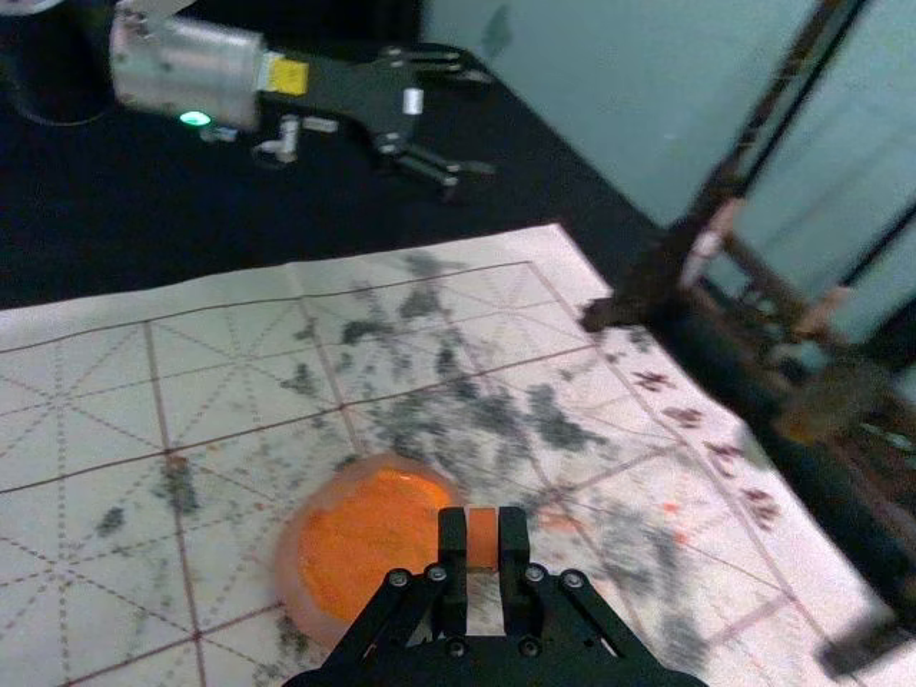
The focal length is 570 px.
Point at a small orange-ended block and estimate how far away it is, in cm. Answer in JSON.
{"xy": [481, 518], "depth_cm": 15.2}
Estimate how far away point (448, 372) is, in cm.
38.1
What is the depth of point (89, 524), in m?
0.27
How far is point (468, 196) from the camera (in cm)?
53.3
